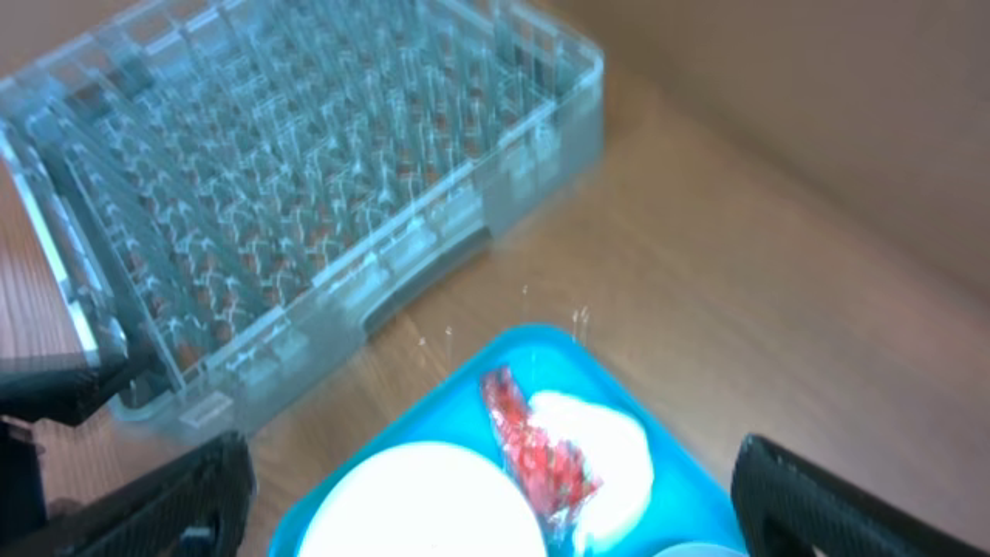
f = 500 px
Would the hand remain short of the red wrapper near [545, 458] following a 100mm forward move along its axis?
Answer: yes
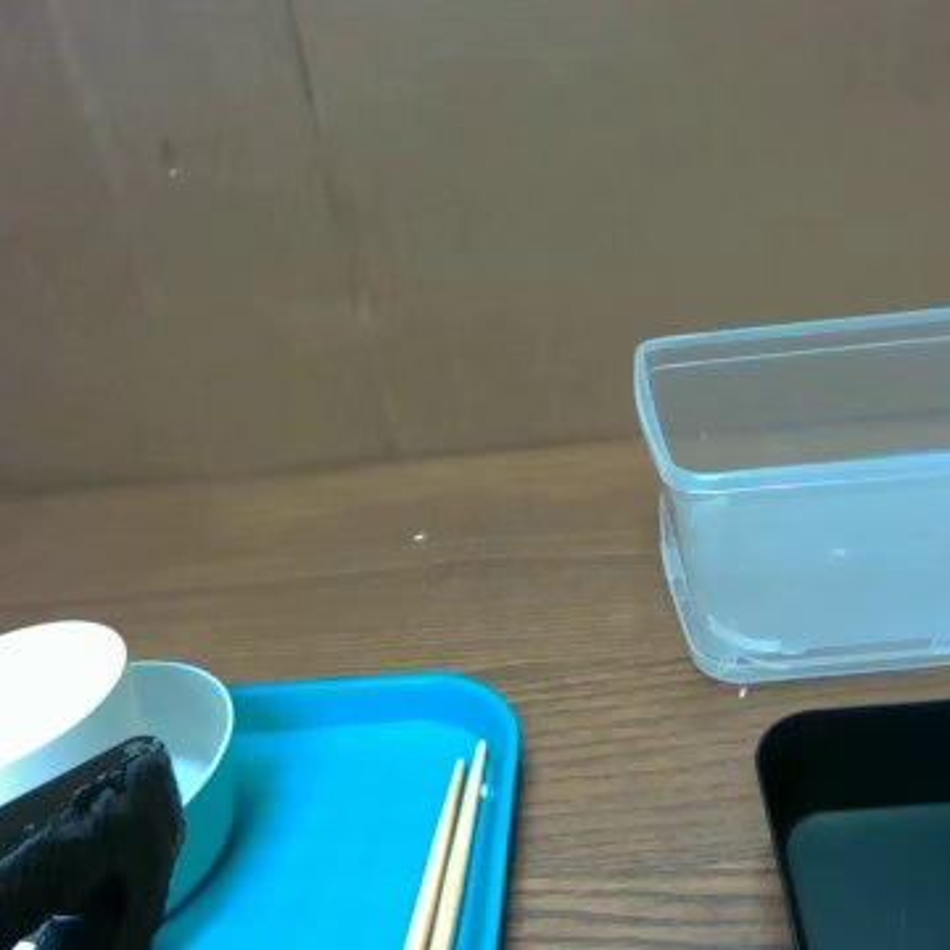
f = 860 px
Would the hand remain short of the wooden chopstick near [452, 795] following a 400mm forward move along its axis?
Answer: no
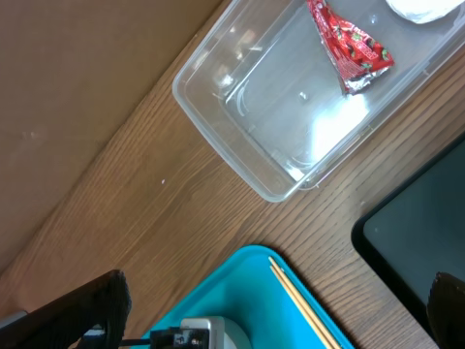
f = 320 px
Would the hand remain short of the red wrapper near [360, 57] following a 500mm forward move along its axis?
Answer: no
